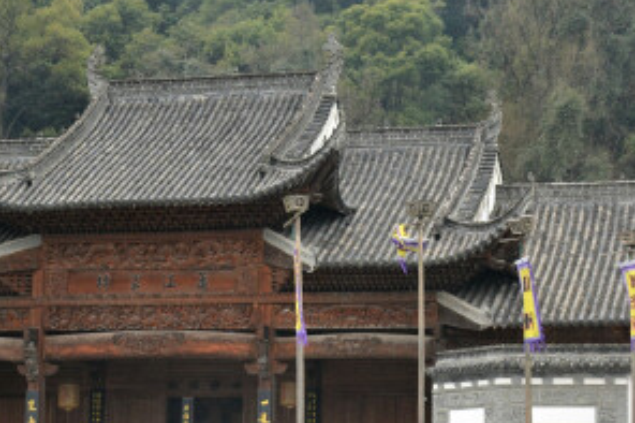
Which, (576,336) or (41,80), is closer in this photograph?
(576,336)

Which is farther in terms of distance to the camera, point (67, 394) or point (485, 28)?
point (485, 28)

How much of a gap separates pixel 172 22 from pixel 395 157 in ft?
134

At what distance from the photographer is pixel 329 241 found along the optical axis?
30.0 meters

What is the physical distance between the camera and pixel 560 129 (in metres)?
57.4

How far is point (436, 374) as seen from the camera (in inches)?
1104

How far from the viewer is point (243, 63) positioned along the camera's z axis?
66997mm

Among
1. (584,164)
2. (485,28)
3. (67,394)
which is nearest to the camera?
(67,394)

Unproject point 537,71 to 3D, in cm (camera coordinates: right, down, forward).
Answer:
(893, -567, 6338)

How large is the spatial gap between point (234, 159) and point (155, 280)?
2977mm

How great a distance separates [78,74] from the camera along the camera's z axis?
65.3 metres

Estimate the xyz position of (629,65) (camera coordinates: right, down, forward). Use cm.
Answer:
(1285, -601, 6431)

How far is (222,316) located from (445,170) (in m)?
6.19

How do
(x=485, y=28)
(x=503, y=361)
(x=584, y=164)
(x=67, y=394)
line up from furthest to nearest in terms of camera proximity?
(x=485, y=28) > (x=584, y=164) > (x=67, y=394) > (x=503, y=361)

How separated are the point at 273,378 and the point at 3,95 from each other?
37572 millimetres

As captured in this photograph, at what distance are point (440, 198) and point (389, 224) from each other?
1.75m

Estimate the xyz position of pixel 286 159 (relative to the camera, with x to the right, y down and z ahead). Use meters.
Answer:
(-0.60, -0.99, 29.73)

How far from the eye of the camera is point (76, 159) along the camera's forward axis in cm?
3245

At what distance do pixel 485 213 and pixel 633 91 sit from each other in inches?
1333

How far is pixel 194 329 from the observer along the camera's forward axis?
30080 mm

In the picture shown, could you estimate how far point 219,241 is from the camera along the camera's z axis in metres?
30.4

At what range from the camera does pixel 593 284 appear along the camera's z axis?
29.9 metres

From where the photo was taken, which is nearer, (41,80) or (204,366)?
(204,366)
